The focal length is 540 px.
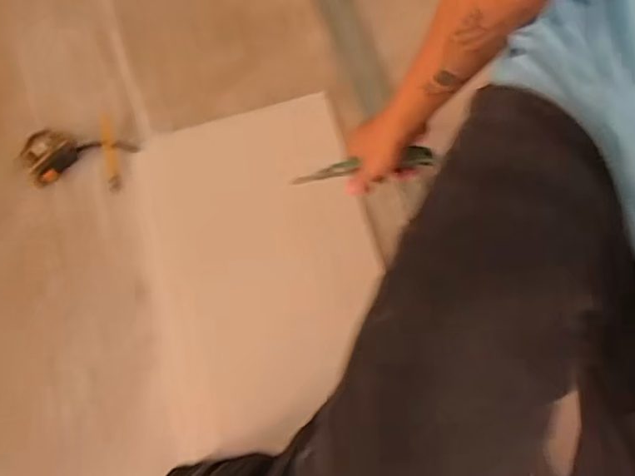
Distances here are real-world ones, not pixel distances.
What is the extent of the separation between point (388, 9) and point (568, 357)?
2.446 ft

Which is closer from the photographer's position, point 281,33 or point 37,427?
point 37,427

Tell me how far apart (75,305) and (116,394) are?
136 mm

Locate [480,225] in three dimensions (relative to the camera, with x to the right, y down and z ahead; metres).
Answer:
(0.094, -0.007, 0.304)

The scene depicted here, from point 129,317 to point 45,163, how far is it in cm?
26.0

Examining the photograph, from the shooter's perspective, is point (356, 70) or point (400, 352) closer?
point (400, 352)

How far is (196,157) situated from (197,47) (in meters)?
0.210

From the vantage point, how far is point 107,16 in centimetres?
91.3

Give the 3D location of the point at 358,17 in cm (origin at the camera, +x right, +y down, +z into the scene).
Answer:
(6.7, -35.9, 87.5)

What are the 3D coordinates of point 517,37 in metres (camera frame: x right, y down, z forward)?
(0.158, -0.158, 0.417)

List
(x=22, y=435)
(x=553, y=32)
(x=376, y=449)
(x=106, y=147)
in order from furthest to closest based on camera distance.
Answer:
1. (x=106, y=147)
2. (x=22, y=435)
3. (x=553, y=32)
4. (x=376, y=449)

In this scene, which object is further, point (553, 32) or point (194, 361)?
point (194, 361)

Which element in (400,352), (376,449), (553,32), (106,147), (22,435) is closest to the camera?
(376,449)

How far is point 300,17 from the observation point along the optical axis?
34.61 inches

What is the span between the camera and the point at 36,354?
2.400 ft

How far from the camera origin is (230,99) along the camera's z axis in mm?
850

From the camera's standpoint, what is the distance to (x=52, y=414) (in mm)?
710

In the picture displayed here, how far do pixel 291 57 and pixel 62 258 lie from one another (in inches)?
17.89

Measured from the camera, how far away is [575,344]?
10.96 inches

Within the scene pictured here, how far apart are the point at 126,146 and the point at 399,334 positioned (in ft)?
2.217

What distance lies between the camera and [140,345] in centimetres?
74.4

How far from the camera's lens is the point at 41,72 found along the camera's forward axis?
90.2 centimetres

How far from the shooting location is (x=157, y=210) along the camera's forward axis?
0.799 metres
